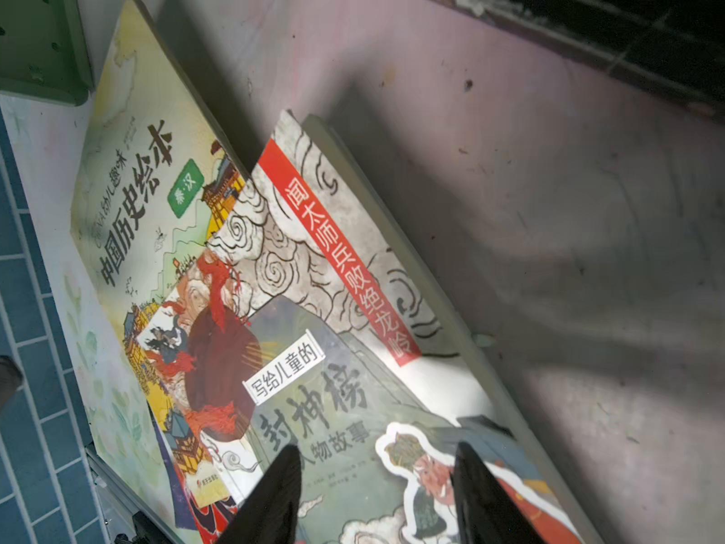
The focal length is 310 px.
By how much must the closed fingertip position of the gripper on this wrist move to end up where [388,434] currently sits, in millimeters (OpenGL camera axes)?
(9, -8, -31)

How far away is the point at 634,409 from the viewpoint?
0.10m

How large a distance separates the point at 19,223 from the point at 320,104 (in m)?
0.61

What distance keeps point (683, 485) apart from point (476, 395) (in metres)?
0.07

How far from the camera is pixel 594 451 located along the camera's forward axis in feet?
0.35

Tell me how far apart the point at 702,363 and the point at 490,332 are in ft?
0.20

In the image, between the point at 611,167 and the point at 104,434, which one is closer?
the point at 611,167

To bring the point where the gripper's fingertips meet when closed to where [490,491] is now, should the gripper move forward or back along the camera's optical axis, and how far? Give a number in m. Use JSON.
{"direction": "back", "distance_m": 0.022}

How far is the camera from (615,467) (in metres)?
0.10

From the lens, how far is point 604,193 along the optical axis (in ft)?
0.31

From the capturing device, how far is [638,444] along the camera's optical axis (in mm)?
99

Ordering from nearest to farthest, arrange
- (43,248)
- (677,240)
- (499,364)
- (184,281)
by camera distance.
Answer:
(677,240), (499,364), (184,281), (43,248)

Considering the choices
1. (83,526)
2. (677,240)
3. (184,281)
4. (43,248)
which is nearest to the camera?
(677,240)

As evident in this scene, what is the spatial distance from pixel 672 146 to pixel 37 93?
0.39 meters

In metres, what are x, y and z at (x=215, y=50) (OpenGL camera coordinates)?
(-0.083, 0.117, -0.179)

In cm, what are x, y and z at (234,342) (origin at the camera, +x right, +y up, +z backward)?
(-6.6, -3.4, -15.9)

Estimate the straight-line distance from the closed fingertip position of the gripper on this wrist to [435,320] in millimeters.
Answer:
46

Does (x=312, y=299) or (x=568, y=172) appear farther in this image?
(x=312, y=299)

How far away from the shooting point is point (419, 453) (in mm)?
117

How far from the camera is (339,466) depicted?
13.7 centimetres

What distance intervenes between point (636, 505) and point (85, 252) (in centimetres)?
35.3

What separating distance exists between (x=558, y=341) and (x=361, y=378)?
2.96 inches

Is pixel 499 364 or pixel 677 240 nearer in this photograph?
pixel 677 240

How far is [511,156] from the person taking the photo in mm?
106

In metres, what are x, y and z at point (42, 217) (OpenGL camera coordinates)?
(-0.425, 0.068, -0.421)

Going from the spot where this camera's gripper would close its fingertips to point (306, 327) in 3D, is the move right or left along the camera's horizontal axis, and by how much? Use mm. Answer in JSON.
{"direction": "left", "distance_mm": 26}

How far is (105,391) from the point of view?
420 millimetres
